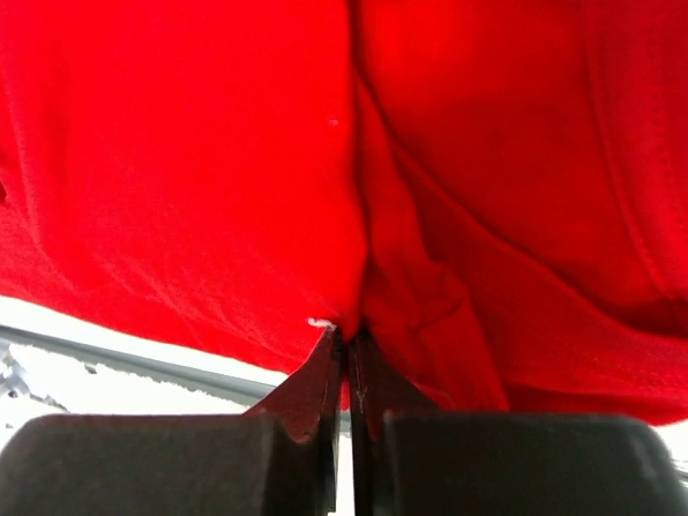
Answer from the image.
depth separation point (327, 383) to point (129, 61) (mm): 29
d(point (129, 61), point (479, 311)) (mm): 119
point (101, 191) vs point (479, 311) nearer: point (479, 311)
